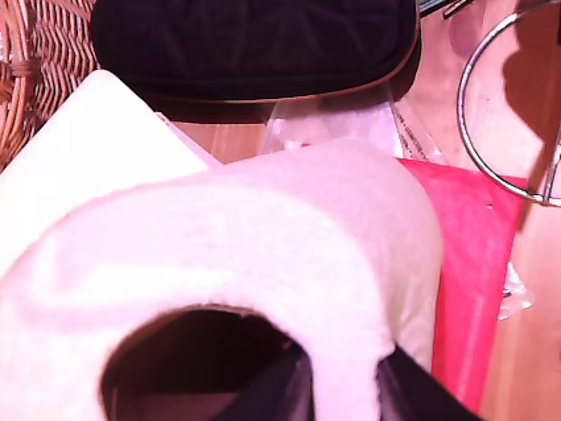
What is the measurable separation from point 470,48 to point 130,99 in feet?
0.74

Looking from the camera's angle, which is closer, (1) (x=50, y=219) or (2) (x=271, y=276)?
(2) (x=271, y=276)

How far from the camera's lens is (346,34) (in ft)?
1.25

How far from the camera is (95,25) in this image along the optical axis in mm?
446

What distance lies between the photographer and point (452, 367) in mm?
373

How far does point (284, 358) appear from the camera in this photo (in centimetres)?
11.7

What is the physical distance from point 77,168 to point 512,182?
0.913 feet

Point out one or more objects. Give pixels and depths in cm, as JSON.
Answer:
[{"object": "pink envelope", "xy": [471, 272], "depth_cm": 37.7}, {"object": "paper towel roll", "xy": [222, 259], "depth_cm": 11.7}]

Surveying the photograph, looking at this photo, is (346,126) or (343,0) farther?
(346,126)

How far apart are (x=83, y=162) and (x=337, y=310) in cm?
31.1

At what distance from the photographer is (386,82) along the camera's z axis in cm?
41.9

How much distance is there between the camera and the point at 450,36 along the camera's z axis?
16.07 inches

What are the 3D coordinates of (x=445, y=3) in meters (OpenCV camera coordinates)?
(0.115, -0.144, 0.413)

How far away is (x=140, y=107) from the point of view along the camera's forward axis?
0.38 metres

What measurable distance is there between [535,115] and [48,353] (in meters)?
0.34

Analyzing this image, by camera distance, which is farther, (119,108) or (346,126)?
(346,126)

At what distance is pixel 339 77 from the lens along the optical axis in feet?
1.28

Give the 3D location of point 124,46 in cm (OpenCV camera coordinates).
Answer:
(-11.0, -11.6, 43.8)
